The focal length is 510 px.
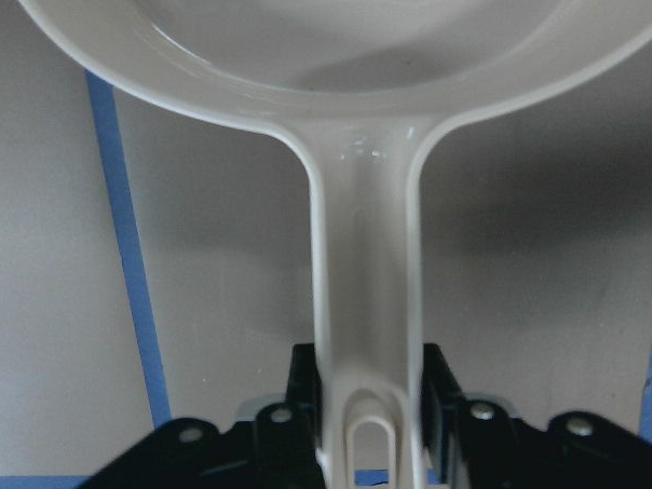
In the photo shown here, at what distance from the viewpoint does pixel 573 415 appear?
0.352 ft

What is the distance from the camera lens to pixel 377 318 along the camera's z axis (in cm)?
15.7

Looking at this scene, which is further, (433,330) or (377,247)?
(433,330)

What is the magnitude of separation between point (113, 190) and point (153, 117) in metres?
0.036

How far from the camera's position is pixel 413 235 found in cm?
14.6

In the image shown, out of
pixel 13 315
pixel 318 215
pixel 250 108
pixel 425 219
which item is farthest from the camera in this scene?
pixel 13 315

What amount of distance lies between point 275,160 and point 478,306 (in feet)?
0.358

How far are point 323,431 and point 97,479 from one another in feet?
0.216

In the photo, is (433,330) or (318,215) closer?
(318,215)

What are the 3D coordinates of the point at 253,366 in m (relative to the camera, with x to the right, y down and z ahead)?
(-0.034, 0.057, 0.237)

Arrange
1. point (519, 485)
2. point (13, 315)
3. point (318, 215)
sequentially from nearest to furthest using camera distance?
point (519, 485), point (318, 215), point (13, 315)

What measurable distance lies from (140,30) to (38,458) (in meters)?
0.216

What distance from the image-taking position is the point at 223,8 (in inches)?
7.35

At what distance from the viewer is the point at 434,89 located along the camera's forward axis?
0.192 meters

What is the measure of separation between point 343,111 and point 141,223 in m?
0.100

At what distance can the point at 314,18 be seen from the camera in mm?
187

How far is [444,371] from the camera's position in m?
0.134

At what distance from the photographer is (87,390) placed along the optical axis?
0.245m

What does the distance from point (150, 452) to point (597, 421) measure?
92 millimetres

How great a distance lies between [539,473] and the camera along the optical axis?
3.23 inches

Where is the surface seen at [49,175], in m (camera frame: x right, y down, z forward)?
(-0.117, -0.029, 0.214)

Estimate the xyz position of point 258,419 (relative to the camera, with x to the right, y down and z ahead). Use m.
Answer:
(-0.015, 0.038, 0.109)

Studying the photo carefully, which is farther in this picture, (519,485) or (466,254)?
(466,254)
